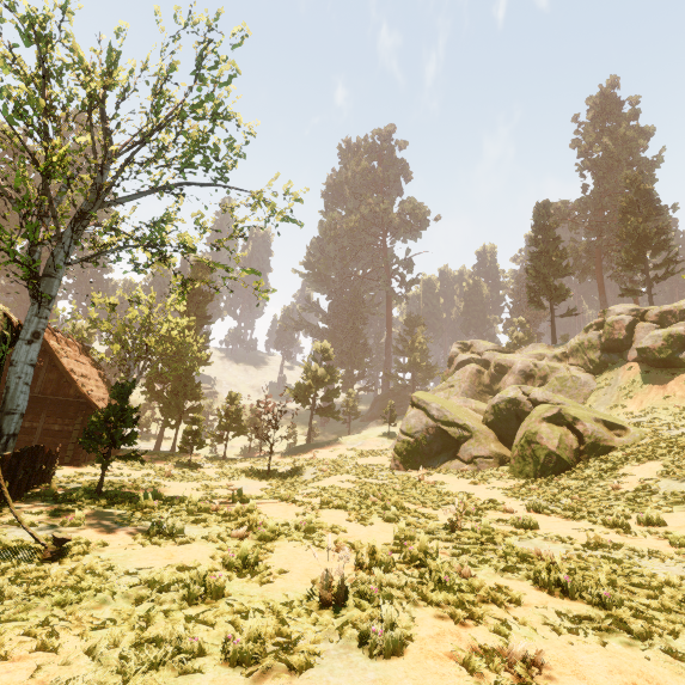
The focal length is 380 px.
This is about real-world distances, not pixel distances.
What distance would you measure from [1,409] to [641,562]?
1617 cm

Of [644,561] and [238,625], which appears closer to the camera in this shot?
[238,625]

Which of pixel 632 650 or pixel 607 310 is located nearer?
pixel 632 650

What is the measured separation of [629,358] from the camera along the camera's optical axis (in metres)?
25.9

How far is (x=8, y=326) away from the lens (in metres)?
6.05

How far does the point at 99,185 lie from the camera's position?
519 inches

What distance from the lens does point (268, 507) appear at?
11.6 m

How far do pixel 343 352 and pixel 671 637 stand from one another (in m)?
62.9

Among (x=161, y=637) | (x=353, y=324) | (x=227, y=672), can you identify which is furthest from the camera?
(x=353, y=324)

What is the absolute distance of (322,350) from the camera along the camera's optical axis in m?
43.2

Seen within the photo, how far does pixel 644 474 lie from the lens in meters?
14.5

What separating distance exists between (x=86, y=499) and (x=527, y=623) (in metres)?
11.4

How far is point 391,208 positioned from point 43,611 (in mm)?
73387

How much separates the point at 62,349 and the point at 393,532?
978 inches

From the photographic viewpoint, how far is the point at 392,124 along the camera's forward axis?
76.3m

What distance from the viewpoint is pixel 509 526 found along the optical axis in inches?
423

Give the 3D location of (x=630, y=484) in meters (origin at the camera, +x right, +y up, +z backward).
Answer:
(10.54, -5.18, -14.04)

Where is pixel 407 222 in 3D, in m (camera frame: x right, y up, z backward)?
(12.03, 22.25, -70.08)

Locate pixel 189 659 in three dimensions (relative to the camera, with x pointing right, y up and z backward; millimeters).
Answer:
(-1513, -3134, -3921)

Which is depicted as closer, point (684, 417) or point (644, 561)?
point (644, 561)

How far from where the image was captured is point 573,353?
100 ft

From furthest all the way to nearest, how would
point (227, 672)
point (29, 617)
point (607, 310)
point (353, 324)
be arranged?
point (353, 324)
point (607, 310)
point (29, 617)
point (227, 672)

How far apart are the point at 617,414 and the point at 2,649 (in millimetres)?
28064
